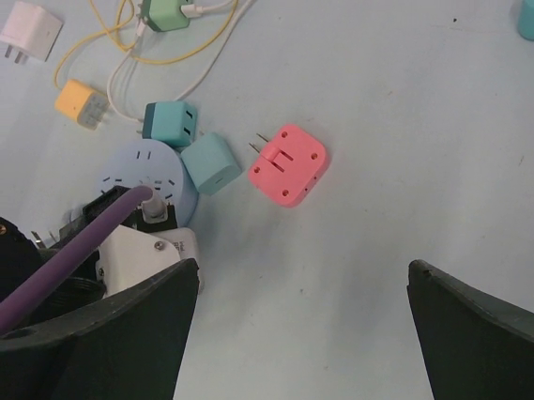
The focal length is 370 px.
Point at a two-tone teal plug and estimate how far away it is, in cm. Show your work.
Pixel: (209, 161)
Edges: (197, 140), (223, 186)
Apparent span = √((223 - 197)² + (186 - 140)²) = 53 px
Actual span ≈ 4.8 cm
Distance = focal length · actual span / apparent span = 370 · 4.8 / 53 = 33.5 cm
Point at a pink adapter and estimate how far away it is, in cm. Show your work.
Pixel: (293, 161)
Edges: (260, 191), (308, 134)
Apparent span = √((308 - 260)² + (191 - 134)²) = 75 px
Actual span ≈ 6.4 cm
Distance = focal length · actual span / apparent span = 370 · 6.4 / 75 = 31.6 cm
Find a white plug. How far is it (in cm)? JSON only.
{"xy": [32, 28], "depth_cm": 44.1}
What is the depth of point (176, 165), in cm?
34.0
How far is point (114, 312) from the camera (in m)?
0.090
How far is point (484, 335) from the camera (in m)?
0.085
